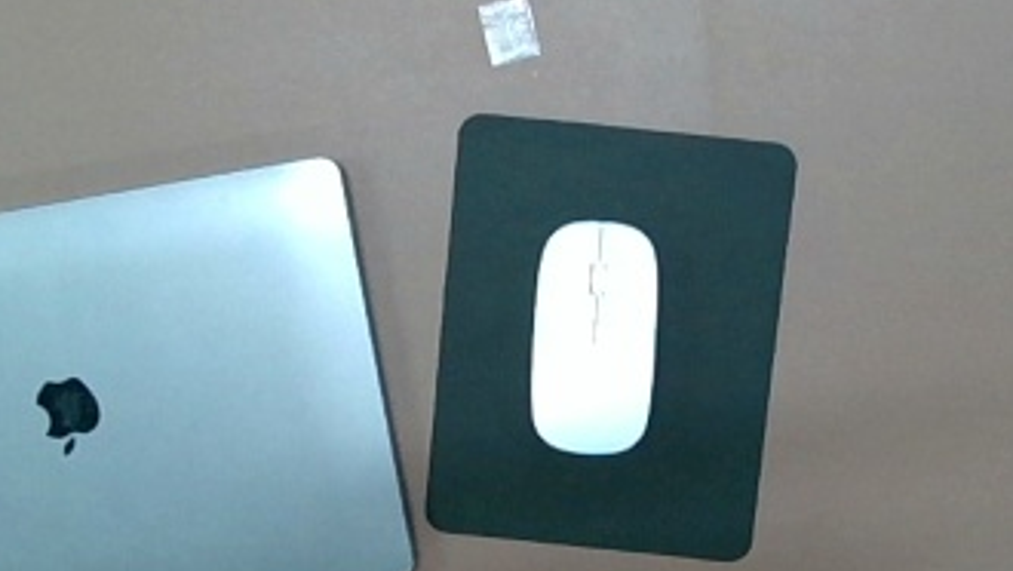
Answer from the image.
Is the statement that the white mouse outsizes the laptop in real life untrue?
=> yes
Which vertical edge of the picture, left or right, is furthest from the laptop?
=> right
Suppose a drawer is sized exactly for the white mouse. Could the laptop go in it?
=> no
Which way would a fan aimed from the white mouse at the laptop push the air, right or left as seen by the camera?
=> left
